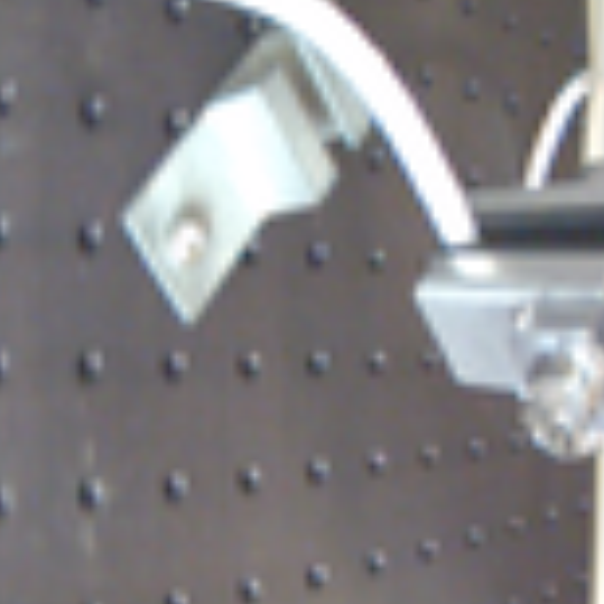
Could you check which is nearer to the camera, point (482, 560) or point (200, 568)? Answer: point (200, 568)
please estimate depth for point (66, 333)
Report lengths in cm. Answer: 20.3 centimeters
What is the depth value of point (443, 498), in cm? Answer: 28.5 centimeters
Is it point (176, 90) or point (537, 105) that's farther from the camera? Answer: point (537, 105)
Estimate the camera's range to point (286, 317). Report lengths in cm. Answer: 24.4 centimeters
Next, the distance between point (537, 105) and point (200, 568). Report lengths in cm. Answer: 19.5 centimeters
